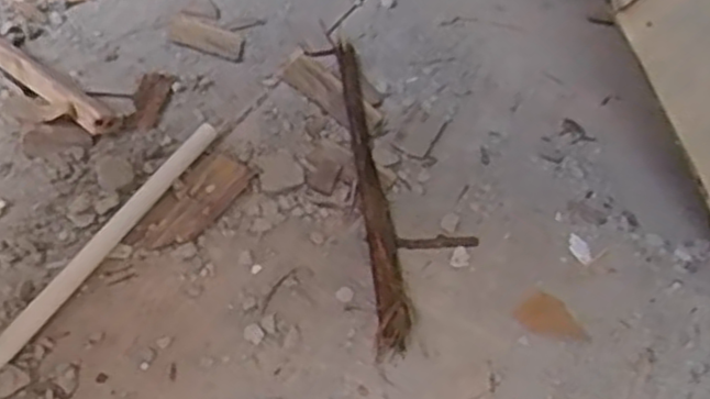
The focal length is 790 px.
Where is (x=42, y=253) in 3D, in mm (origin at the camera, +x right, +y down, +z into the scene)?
(-286, 49, 713)

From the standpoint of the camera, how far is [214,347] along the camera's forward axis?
663 mm

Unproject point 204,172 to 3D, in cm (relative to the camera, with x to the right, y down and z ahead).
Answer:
(-15.2, -2.8, 79.6)

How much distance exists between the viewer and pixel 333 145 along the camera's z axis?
0.837 m

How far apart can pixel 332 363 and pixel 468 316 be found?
0.136 meters

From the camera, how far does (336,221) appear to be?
782mm

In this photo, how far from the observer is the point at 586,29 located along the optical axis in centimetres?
98.2

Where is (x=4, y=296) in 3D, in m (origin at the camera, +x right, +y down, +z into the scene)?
(-0.306, 0.085, 0.680)

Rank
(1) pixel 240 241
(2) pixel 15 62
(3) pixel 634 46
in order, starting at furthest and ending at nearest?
(2) pixel 15 62 > (1) pixel 240 241 > (3) pixel 634 46

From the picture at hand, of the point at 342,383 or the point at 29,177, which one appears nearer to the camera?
the point at 342,383

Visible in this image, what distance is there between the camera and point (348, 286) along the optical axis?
2.362 ft

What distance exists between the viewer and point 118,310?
0.685 meters

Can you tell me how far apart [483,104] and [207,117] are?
12.43 inches

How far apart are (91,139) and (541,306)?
0.479 meters

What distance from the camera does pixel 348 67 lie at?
36.43 inches

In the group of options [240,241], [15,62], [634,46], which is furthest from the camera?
[15,62]

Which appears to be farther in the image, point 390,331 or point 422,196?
point 422,196

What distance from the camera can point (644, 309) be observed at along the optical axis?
28.63 inches

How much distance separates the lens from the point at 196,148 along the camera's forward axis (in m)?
0.824

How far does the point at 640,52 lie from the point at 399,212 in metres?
0.268

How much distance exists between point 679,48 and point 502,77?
322 mm

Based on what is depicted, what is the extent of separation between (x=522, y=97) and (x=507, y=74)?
0.037 metres

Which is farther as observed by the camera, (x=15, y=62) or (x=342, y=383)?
(x=15, y=62)
